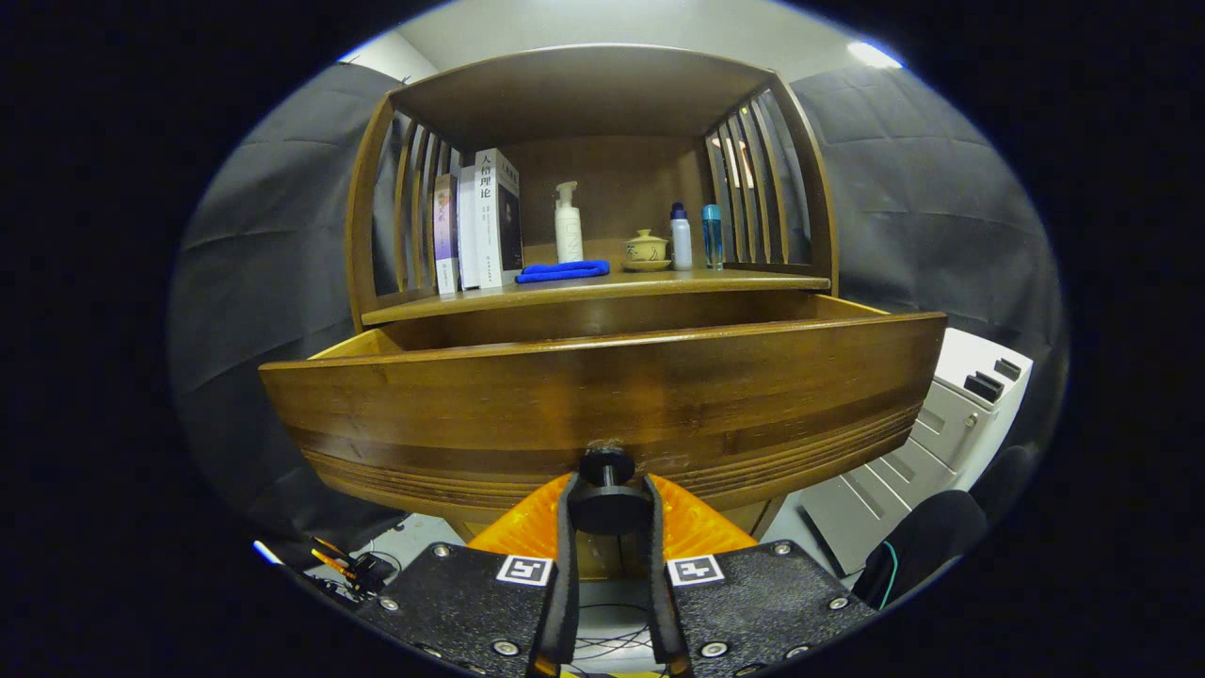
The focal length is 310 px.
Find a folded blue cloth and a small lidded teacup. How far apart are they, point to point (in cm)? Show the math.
Folded blue cloth: at (564, 272), depth ≈ 44.8 cm
Small lidded teacup: at (648, 249), depth ≈ 47.9 cm
Difference in the image plane ≈ 14.3 cm
Depth difference = 47.9 − 44.8 = 3.1 cm
Total distance = √(difference in the image plane² + depth difference²) = √(14.3² + 3.1²) = 14.6 cm
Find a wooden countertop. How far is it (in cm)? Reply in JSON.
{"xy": [603, 285], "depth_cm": 27.2}
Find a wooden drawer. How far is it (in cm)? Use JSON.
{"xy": [603, 395], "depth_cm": 14.5}
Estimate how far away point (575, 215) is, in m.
0.468
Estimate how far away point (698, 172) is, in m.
0.541
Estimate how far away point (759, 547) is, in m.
0.064
